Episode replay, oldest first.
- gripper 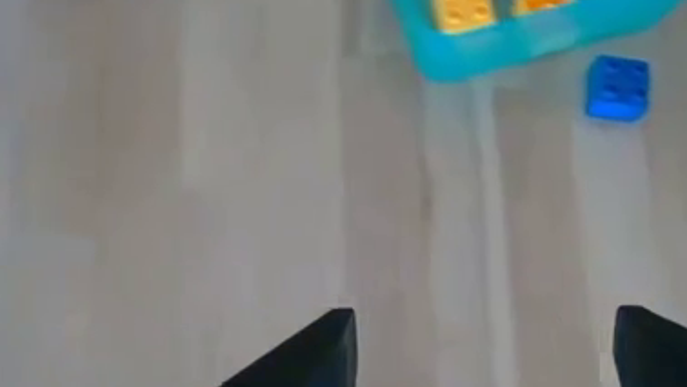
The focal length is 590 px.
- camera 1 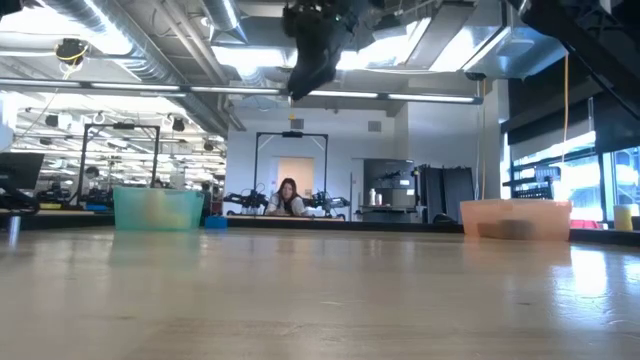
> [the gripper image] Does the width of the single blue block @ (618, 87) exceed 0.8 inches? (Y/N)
Y
